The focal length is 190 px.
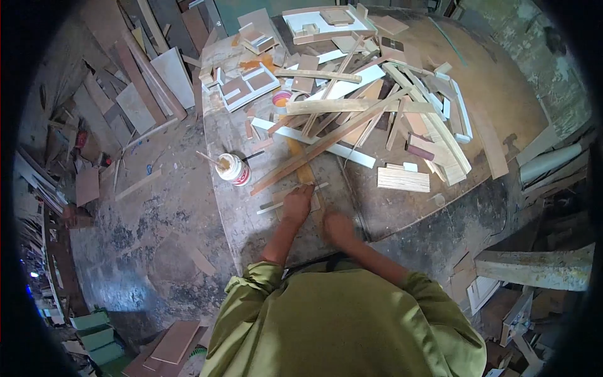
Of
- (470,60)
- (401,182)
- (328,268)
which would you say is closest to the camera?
(328,268)

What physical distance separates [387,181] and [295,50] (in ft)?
2.165

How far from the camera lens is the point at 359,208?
56.2 centimetres

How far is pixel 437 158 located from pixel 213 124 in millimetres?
860

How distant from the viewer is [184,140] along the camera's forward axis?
1.685 m

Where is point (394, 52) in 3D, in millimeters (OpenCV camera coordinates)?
(382, -592, 634)

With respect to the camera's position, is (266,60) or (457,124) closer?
(457,124)

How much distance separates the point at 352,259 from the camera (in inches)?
17.85

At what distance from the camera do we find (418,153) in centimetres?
54.6

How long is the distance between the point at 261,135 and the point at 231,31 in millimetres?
1733

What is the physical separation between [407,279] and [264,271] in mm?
301

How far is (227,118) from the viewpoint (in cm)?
68.7

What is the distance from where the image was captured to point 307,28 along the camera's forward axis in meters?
0.677

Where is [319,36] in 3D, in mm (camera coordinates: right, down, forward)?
(50, -700, 697)

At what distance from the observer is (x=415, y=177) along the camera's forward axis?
555 mm

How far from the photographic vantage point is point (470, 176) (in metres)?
0.559

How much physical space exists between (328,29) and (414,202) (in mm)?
854

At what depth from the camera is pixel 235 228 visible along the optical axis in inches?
23.85

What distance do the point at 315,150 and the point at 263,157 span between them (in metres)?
0.185

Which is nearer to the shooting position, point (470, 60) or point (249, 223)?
point (249, 223)

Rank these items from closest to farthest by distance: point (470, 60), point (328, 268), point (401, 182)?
point (328, 268), point (401, 182), point (470, 60)

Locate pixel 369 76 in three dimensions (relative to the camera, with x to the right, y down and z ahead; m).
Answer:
(0.219, -0.392, 0.581)
